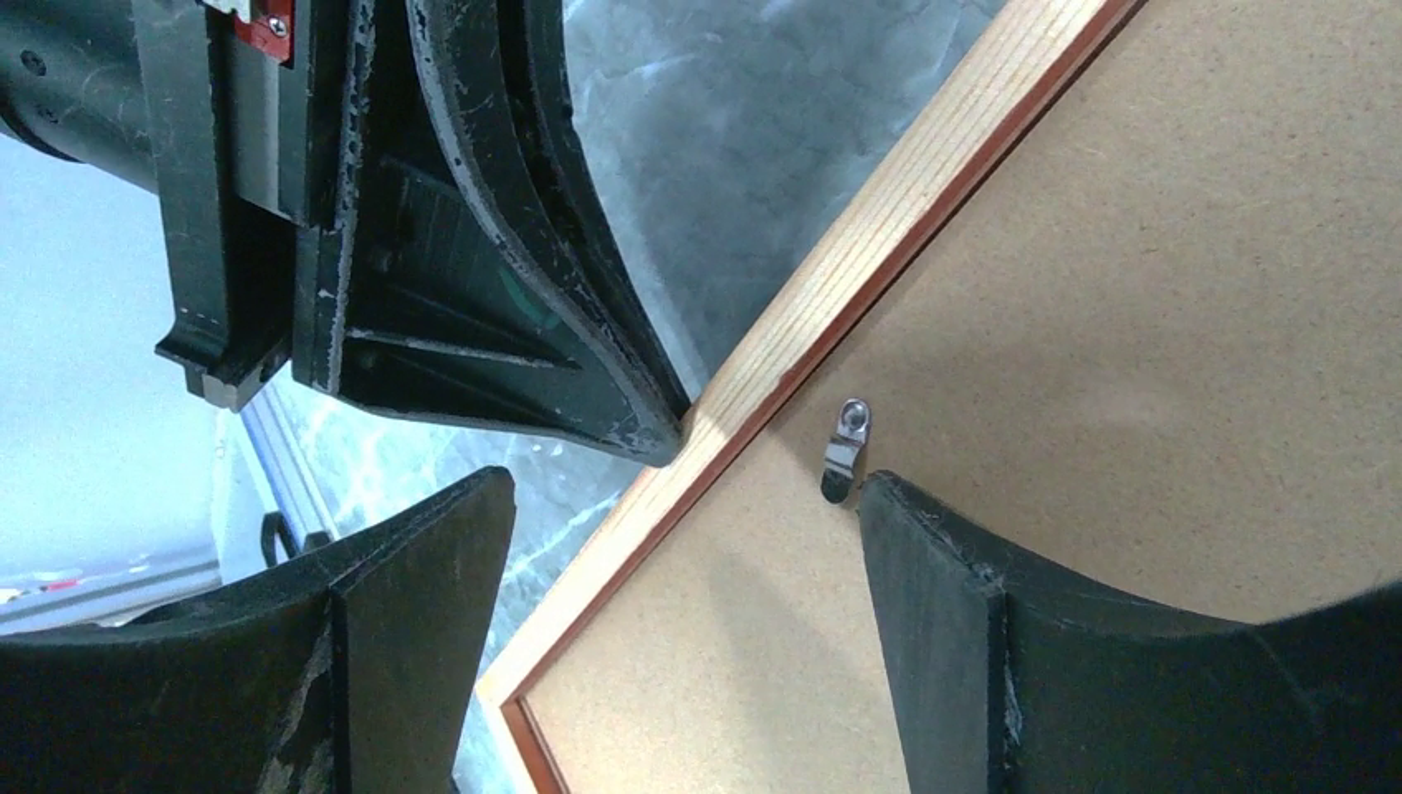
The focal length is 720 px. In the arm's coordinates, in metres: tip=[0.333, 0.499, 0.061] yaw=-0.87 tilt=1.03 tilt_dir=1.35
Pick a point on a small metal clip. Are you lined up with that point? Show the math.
Small metal clip: at (853, 417)
Where the gripper would land if lowered vertically: (793, 459)
Offset right in the picture ≈ 0.016 m
Offset up in the picture ≈ 0.011 m
Picture right, in the arm's axes = (cos(yaw), sin(yaw)) = (cos(-0.87), sin(-0.87)) = (0.645, -0.764)
Picture up, in the arm's axes = (-sin(yaw), cos(yaw)) = (0.764, 0.645)
Move = offset right · picture right + offset up · picture up = 0.016 · (0.645, -0.764) + 0.011 · (0.764, 0.645) = (0.019, -0.005) m
New position = tip + move = (0.333, 0.499) + (0.019, -0.005) = (0.352, 0.494) m
Distance to move = √(0.019² + (-0.005)²) = 0.01965 m
Lined up (within 0.02 m)? 0.01965 < 0.02, so yes
